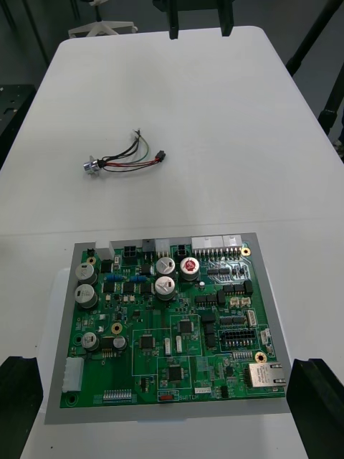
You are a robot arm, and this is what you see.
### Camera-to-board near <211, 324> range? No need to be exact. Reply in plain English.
Somewhere near 245 mm.

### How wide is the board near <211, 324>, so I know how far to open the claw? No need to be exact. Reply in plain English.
Approximately 174 mm.

